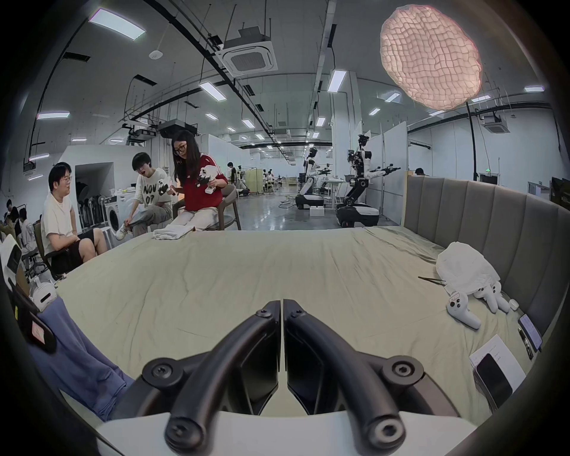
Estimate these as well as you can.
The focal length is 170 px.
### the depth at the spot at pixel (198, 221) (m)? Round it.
Roughly 1.18 m

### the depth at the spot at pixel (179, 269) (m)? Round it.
Roughly 0.56 m

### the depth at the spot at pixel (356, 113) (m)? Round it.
Roughly 4.71 m

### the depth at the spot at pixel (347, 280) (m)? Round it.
Roughly 0.49 m

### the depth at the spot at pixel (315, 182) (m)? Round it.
Roughly 4.47 m

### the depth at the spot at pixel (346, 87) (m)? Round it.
Roughly 4.40 m

